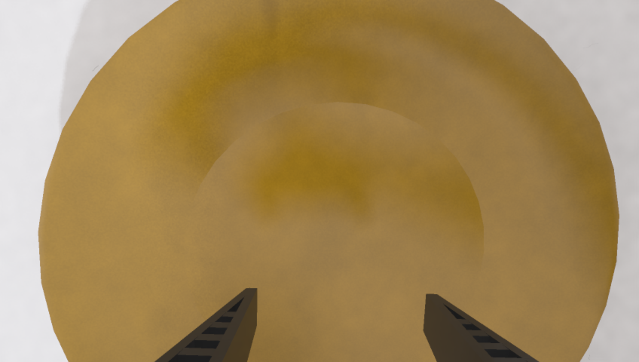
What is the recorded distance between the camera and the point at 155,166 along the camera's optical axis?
6.61 inches

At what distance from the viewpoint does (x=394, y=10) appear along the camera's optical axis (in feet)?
0.509

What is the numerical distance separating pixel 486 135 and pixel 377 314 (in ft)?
0.341

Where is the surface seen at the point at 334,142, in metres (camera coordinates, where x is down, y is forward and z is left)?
(-0.018, 0.177, -0.007)

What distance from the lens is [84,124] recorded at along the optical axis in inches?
5.97

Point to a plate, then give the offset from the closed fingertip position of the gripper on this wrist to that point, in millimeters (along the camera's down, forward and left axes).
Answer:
(329, 184), offset (-42, 51, 3)

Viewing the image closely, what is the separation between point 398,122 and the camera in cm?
17.8

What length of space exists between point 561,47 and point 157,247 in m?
0.214

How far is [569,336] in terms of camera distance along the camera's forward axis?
0.614 feet

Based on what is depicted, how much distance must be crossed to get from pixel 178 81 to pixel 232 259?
0.086 m

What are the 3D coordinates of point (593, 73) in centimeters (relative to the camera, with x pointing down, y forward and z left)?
(-5.2, 18.3, -13.3)

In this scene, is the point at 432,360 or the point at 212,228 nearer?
the point at 212,228

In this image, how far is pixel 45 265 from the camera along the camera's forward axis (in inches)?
6.32

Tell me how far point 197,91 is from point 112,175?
0.051 m

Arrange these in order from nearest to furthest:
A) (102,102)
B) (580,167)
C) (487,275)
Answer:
(102,102)
(580,167)
(487,275)

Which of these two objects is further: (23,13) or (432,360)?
(432,360)

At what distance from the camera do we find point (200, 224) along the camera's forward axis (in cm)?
18.1

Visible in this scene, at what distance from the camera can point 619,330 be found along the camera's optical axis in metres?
0.212
